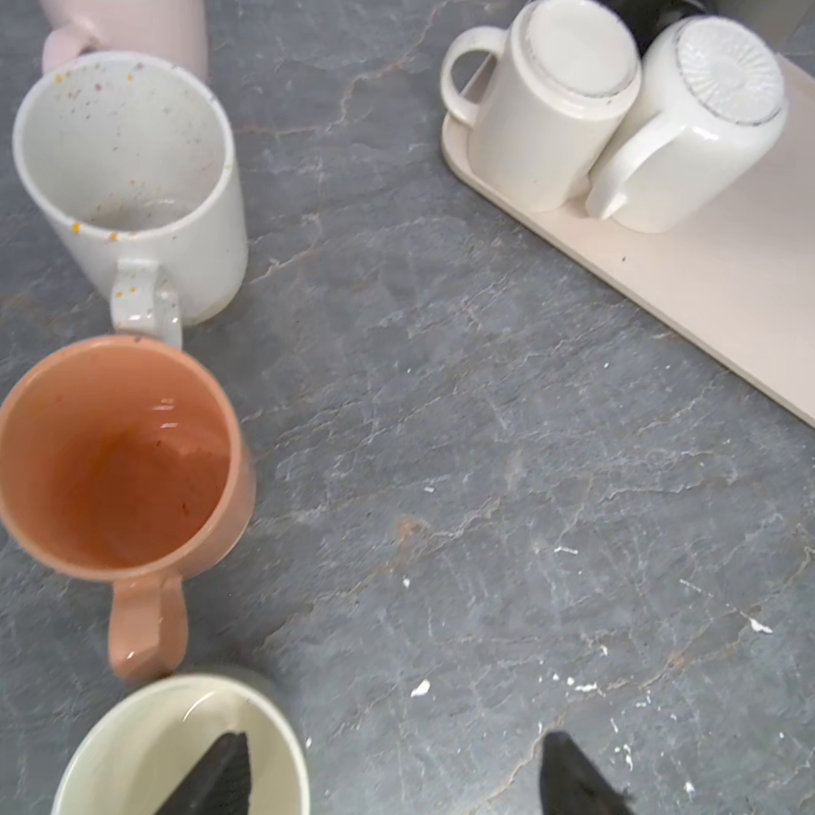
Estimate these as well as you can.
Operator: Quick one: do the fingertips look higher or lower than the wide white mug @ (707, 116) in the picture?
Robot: In the picture, the fingertips appear lower than the wide white mug @ (707, 116).
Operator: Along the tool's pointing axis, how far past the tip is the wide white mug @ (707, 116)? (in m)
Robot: The wide white mug @ (707, 116): 0.283 m.
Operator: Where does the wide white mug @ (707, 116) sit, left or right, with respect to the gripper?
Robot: Looks like right.
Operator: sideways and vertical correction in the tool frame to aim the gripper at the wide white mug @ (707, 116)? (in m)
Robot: Shift 0.182 m to the right and 0.118 m up.
